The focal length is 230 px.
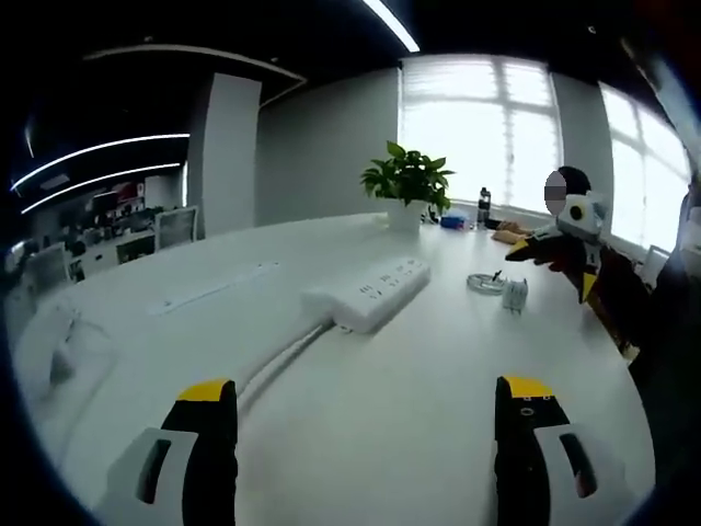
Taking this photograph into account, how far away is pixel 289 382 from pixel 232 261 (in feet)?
1.299

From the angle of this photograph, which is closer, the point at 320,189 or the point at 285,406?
the point at 285,406

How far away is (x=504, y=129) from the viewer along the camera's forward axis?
5.378 ft

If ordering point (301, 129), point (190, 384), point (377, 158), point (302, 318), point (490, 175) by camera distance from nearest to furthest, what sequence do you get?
point (190, 384), point (302, 318), point (490, 175), point (377, 158), point (301, 129)

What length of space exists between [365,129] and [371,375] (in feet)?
9.015

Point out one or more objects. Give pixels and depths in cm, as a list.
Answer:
- power strip (368,294): 24.8 cm

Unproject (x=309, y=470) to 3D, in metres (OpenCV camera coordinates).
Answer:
(-0.028, 0.107, 0.091)

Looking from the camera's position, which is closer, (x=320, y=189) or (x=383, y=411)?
(x=383, y=411)

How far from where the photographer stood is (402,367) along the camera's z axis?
0.591 feet

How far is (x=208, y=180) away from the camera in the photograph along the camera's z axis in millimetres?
2130

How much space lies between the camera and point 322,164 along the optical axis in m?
2.663

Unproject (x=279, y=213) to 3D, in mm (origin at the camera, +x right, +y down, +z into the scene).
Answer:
(-1189, -912, 3188)

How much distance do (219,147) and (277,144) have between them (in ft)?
3.297

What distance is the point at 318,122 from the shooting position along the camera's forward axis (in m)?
2.523

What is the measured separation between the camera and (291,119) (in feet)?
8.832

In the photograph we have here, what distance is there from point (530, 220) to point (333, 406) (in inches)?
93.18

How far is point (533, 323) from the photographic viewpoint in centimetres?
23.4

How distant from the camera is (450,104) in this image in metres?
1.828
